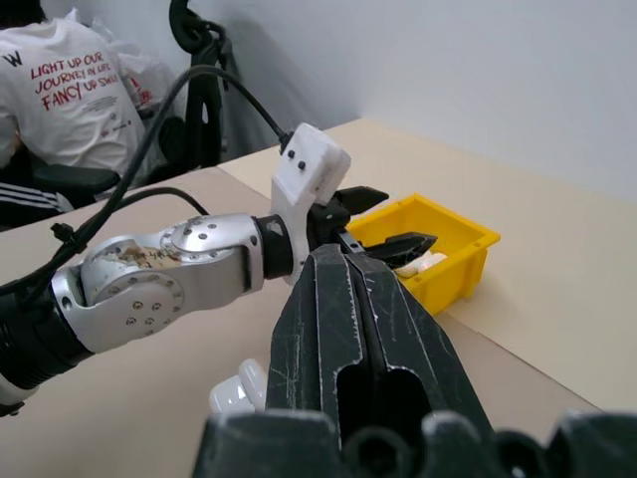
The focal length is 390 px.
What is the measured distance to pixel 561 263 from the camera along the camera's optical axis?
0.46 m

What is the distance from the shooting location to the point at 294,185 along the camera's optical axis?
262 mm

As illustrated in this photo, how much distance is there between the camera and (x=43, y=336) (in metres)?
0.23

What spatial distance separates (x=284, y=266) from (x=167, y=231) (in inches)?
3.23

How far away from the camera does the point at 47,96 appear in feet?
3.21

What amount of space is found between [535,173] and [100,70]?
1.07 m

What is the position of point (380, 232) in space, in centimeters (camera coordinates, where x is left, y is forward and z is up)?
(-7.5, 44.4, 0.5)

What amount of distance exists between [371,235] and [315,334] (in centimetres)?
37.9

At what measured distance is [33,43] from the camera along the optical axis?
0.97m

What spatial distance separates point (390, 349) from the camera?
0.06 meters

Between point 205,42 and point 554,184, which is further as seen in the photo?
point 205,42

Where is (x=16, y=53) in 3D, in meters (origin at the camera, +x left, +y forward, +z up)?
(0.713, 0.944, 0.440)

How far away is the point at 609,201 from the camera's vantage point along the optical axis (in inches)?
22.69

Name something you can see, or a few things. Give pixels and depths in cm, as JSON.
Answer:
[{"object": "white T-shirt", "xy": [60, 90], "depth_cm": 98.9}]

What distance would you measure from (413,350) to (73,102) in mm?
1194

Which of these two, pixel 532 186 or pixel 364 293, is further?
pixel 532 186

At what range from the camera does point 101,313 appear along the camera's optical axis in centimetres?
23.2

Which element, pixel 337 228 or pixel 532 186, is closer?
pixel 337 228
